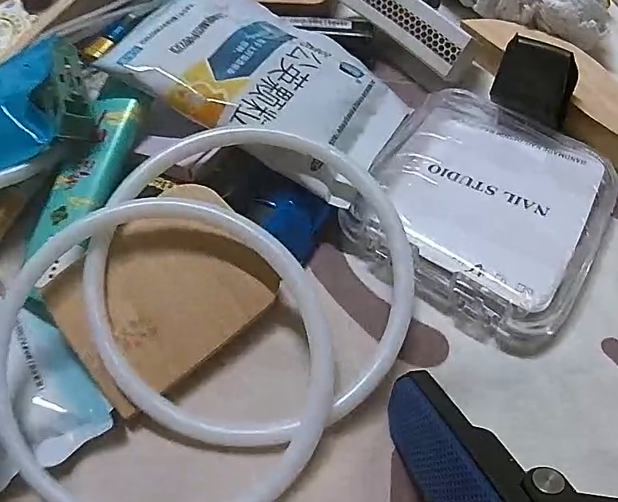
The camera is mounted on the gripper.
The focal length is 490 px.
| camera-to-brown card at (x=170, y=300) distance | 11.7 centimetres |
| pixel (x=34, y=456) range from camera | 10.0 centimetres |
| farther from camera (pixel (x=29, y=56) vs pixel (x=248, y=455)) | pixel (x=29, y=56) |
